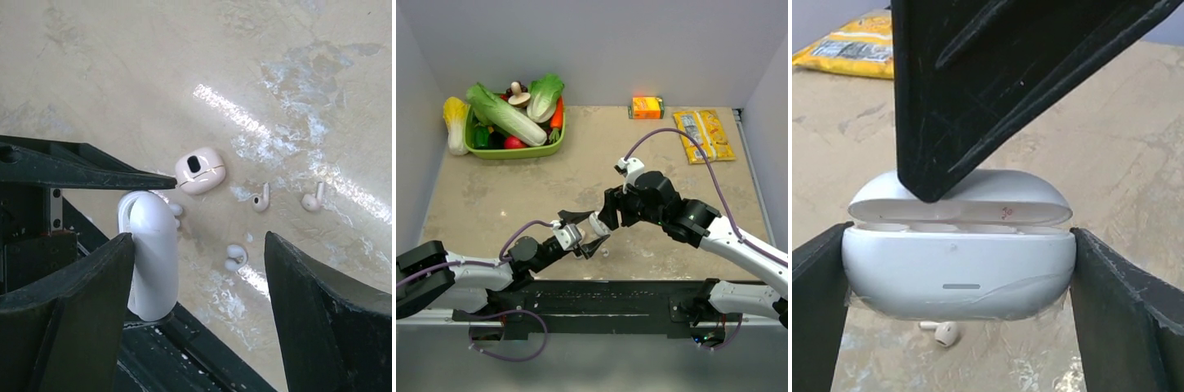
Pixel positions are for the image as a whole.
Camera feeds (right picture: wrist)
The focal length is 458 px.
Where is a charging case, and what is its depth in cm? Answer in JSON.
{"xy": [956, 263], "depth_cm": 12.2}
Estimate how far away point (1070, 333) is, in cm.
30.8
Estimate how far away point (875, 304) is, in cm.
12.4
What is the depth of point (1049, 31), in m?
0.10
